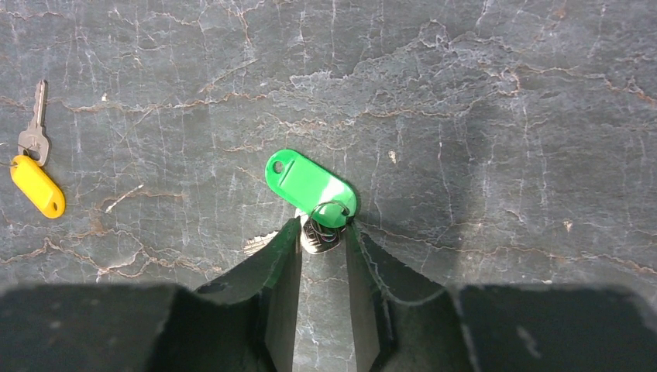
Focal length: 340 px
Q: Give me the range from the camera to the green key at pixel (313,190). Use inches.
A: 6.1 inches.
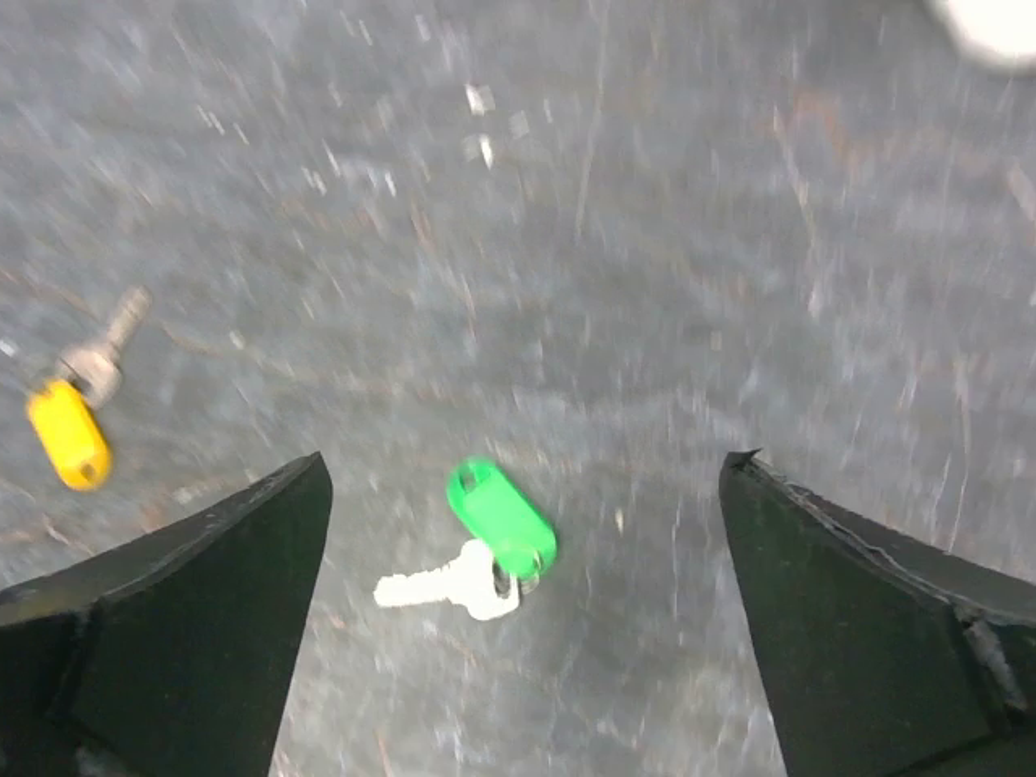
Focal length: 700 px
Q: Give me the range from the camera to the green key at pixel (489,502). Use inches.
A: 9.9 inches.
